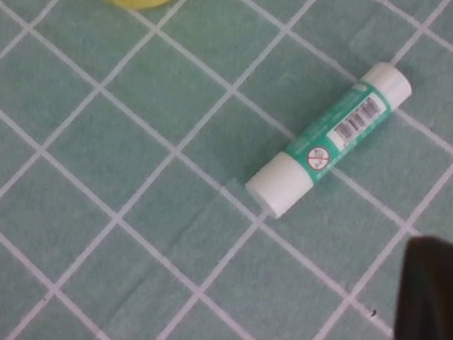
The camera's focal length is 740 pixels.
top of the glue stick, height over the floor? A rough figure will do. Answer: 21 millimetres
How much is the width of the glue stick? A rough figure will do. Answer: 18 millimetres
